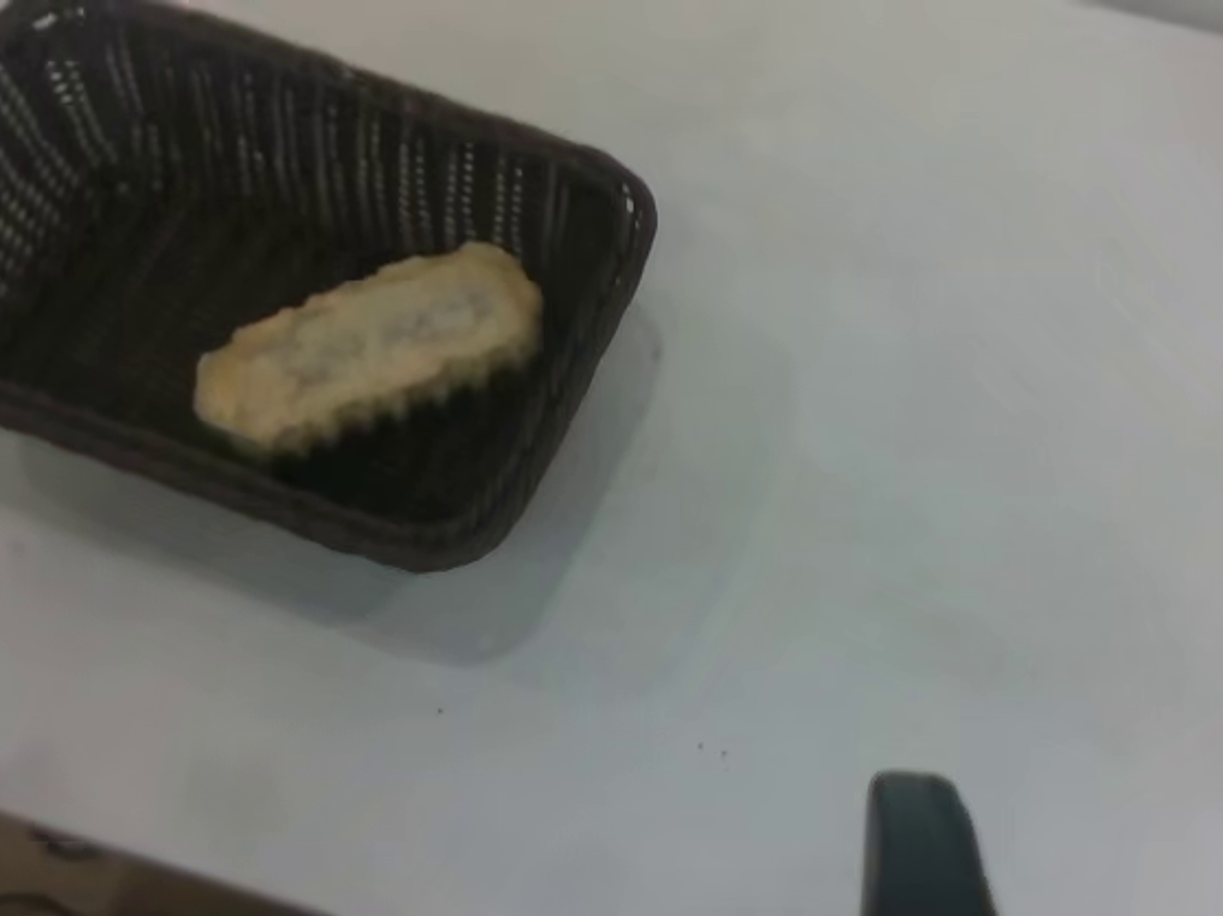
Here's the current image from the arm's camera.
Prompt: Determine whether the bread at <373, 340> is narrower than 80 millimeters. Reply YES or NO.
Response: YES.

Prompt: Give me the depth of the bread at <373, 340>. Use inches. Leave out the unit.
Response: 21.1

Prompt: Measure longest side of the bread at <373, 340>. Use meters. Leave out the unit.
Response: 0.146

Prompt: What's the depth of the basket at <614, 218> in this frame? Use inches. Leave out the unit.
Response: 20.8

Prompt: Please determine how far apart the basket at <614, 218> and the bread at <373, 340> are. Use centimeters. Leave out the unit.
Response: 10.8

